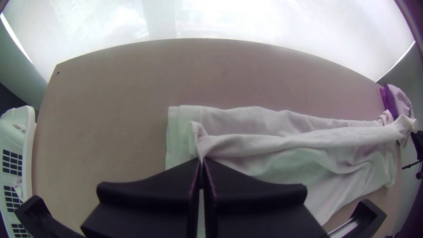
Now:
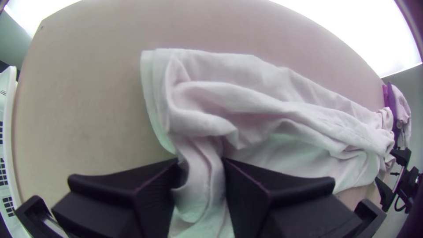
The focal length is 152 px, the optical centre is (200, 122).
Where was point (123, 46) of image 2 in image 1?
[146, 101]
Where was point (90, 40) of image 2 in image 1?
[112, 93]
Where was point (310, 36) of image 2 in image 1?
[304, 68]
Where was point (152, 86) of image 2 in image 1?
[178, 137]
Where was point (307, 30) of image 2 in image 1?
[301, 62]
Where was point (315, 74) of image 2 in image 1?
[312, 103]
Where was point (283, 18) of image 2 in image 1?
[278, 56]
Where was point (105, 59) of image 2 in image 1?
[130, 112]
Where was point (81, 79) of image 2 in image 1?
[108, 129]
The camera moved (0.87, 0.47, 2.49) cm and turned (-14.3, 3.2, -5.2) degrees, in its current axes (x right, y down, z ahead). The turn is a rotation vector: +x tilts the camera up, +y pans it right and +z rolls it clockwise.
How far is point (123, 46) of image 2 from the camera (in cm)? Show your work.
Same point in image 1: (146, 101)
Lens distortion: too large to triangulate
Estimated depth ≈ 11.3 cm
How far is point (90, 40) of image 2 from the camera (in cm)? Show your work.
Same point in image 1: (112, 93)
Lens distortion: too large to triangulate
Estimated depth ≈ 10.8 cm
